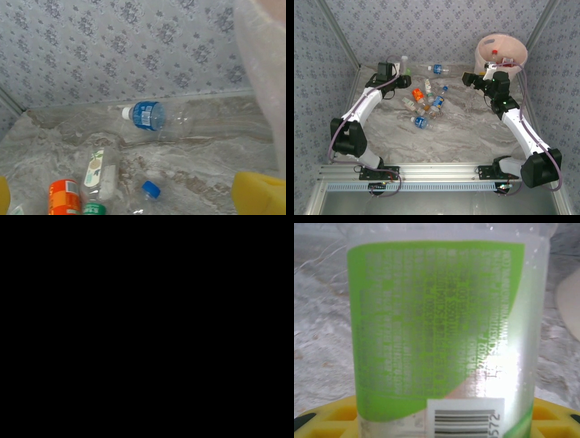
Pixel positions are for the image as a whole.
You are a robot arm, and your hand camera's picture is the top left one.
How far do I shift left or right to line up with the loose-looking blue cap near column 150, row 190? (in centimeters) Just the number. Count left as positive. -5.3
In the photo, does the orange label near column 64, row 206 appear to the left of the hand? yes
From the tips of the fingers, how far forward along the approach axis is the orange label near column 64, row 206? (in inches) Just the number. 8.6
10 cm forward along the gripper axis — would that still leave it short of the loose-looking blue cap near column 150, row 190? yes
